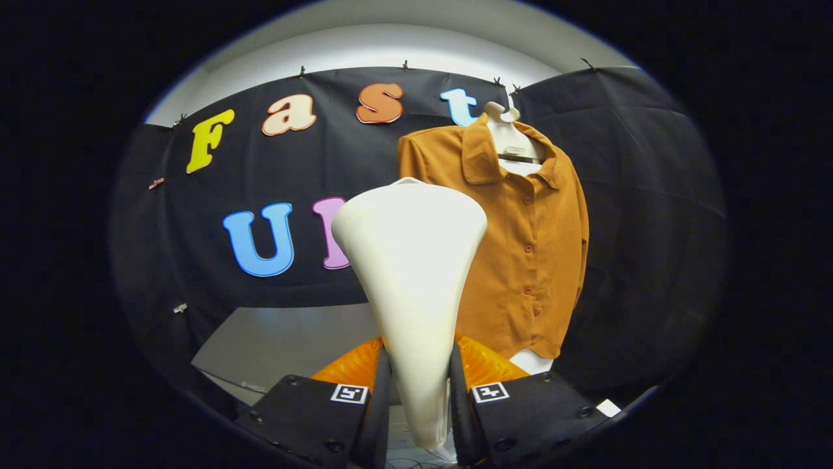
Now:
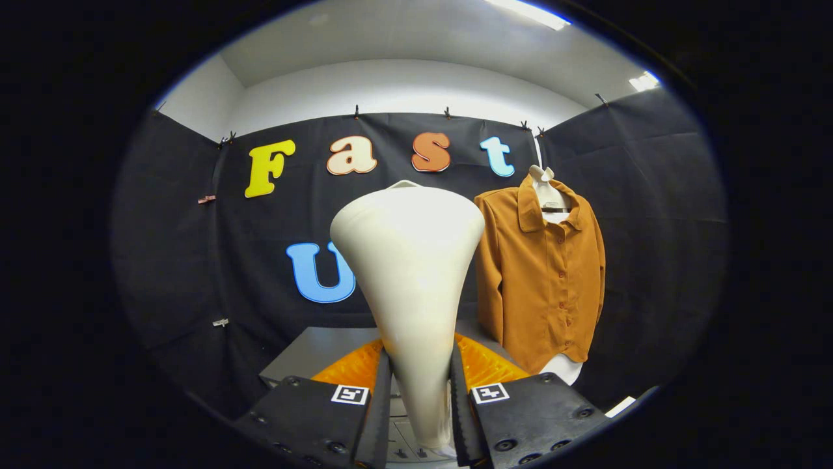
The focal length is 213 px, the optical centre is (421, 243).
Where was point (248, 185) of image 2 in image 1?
[189, 161]
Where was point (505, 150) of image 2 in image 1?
[471, 102]
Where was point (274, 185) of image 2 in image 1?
[211, 156]
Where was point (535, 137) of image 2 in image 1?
[509, 94]
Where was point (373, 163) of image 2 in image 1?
[312, 118]
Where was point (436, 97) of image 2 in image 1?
[394, 53]
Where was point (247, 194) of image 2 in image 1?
[188, 170]
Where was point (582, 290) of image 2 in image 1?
[556, 270]
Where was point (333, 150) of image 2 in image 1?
[270, 111]
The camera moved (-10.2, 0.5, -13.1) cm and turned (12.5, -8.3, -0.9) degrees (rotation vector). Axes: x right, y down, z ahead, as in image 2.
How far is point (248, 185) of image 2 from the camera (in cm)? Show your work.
Match in image 1: (189, 161)
Lens distortion: too large to triangulate
Depth ≈ 75.8 cm
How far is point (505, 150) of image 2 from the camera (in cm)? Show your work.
Match in image 1: (471, 102)
Lens distortion: too large to triangulate
Depth ≈ 110.9 cm
